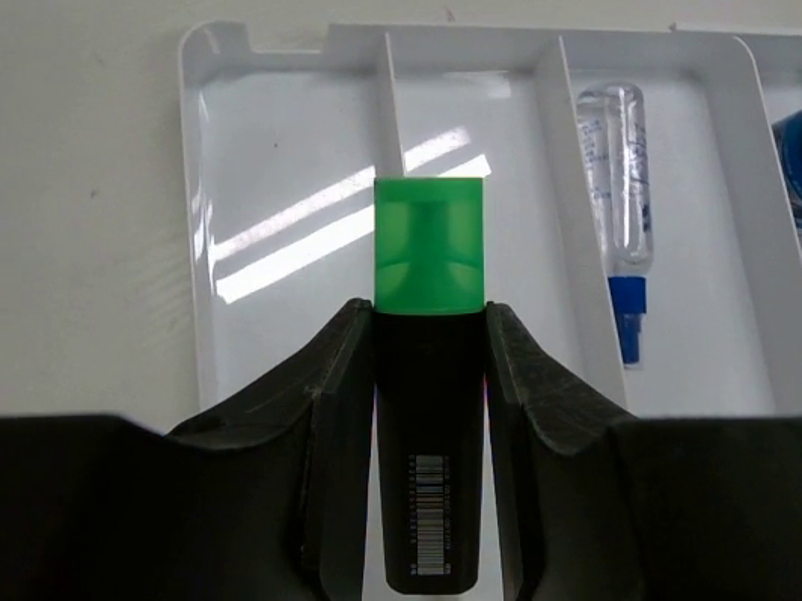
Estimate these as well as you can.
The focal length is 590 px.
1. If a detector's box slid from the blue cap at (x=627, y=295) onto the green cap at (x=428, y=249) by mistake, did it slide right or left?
Left.
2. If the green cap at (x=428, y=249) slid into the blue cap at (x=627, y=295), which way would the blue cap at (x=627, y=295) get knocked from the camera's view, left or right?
Right.
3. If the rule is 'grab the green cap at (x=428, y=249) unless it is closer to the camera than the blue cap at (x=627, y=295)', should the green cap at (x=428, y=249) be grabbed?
No.
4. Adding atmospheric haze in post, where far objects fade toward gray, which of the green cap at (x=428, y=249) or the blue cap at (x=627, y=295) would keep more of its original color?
The green cap.
